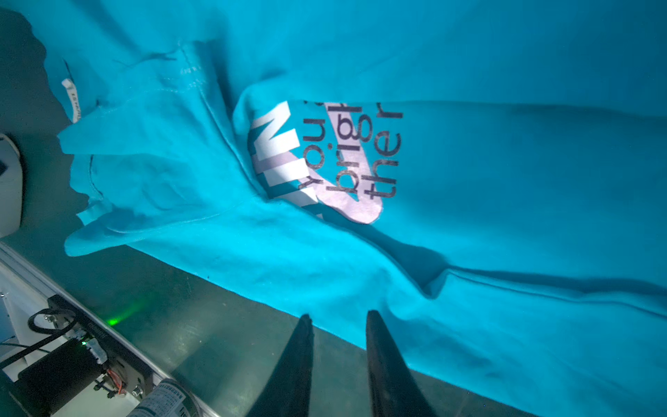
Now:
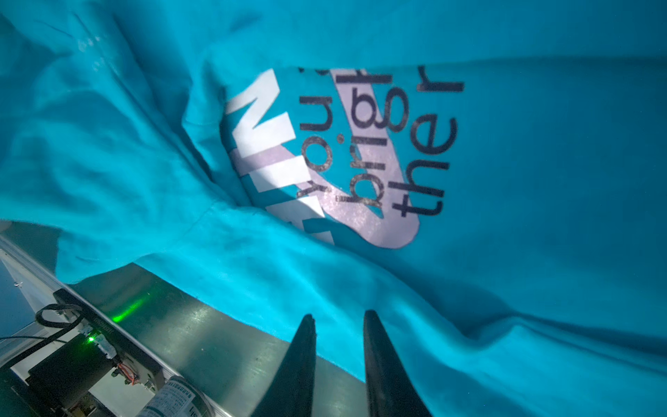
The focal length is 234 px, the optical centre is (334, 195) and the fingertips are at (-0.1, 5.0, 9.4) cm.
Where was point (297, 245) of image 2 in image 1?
[310, 226]
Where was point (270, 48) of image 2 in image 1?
[289, 87]
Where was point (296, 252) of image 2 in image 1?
[308, 231]
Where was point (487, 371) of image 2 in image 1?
[433, 317]
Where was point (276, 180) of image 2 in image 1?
[283, 176]
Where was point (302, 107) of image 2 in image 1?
[305, 126]
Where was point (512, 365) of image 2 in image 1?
[449, 308]
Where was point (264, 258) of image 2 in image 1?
[282, 235]
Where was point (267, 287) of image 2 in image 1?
[280, 259]
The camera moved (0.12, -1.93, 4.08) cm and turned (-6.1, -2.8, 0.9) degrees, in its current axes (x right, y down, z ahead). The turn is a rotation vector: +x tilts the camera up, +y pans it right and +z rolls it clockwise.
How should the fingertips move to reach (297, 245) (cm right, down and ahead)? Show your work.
Same point in image 1: (310, 226)
Lens distortion: small
Without the rotation = (310, 226) rotated by (6.1, 2.8, -0.9) degrees = (322, 201)
Parallax in y = 201 - 245 = -44 px
Pixels from centre = 201 - 195 = 6 px
Depth = (focal length * move down - pixels from centre * move ahead) / parallax = (234 * (-1.93) - 6 * 4.08) / (-44) = (-451.62 - 24.48) / (-44) = -476.1 / (-44) = 10.8 cm
Right of the camera = (x - centre x) * depth / focal length = (297 - 334) * 10.8 / 234 = -1.7 cm
Down from the camera = (y - centre y) * depth / focal length = (245 - 195) * 10.8 / 234 = 2.3 cm
Offset = (right, down, depth) - fingertips = (-1.7, 2.3, 10.8) - (-0.1, 5.0, 9.4) = (-1.6, -2.7, 1.4) cm
Between the fingers? no
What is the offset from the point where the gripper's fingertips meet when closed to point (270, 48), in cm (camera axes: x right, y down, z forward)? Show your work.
Same point in image 1: (289, 87)
Lens distortion: small
Without the rotation = (289, 87) rotated by (6.1, 2.8, -0.9) degrees = (297, 57)
Parallax in x = 297 - 270 = 27 px
Pixels from centre = 297 - 334 = -37 px
Depth = (focal length * move right - pixels from centre * move ahead) / parallax = (234 * 0.12 - (-37) * 4.08) / 27 = (28.08 - (-150.96)) / 27 = 179.04 / 27 = 6.6 cm
Right of the camera ≈ -1.8 cm
Down from the camera ≈ -3.9 cm
Offset = (right, down, depth) - fingertips = (-1.8, -3.9, 6.6) - (-0.1, 5.0, 9.4) = (-1.7, -8.9, -2.8) cm
Between the fingers? no
